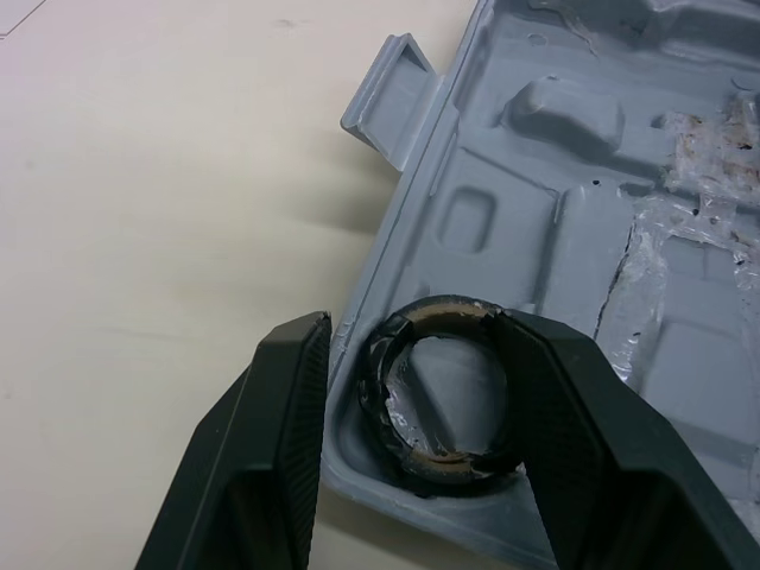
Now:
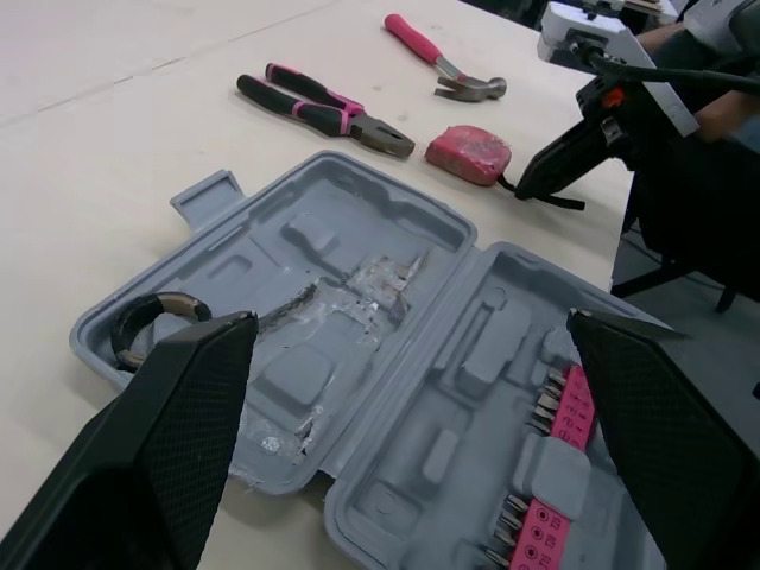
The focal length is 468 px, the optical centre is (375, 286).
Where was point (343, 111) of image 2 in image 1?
out of view
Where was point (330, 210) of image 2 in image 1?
[557, 62]
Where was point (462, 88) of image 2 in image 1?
out of view
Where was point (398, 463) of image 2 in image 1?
out of view
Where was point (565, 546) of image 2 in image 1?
out of view
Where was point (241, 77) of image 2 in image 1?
out of view
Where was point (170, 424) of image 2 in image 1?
on the gripper
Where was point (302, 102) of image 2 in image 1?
out of view
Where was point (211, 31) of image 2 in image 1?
out of view
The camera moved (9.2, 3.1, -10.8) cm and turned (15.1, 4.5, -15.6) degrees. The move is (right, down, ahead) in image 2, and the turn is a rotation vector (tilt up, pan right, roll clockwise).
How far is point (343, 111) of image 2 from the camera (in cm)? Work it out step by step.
Same point in image 1: out of view, so can't triangulate
Estimated depth ≈ 36.3 cm
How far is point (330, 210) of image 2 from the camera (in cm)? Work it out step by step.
Same point in image 1: (557, 62)
Lens distortion: small
With the camera's turn undone = (557, 62) rotated by (-15.1, -4.5, 15.6) degrees = (537, 248)
Shift in x = 537 − 330 = 207 px
Pixels from centre = 537 − 375 = 162 px
Depth = (focal length × move right − pixels from centre × move ahead) ÷ shift = (468 × 9.2 − 162 × (-10.8)) ÷ 207 = (4305.6 − (-1749.6)) ÷ 207 = 6055.2 ÷ 207 = 29.3 cm
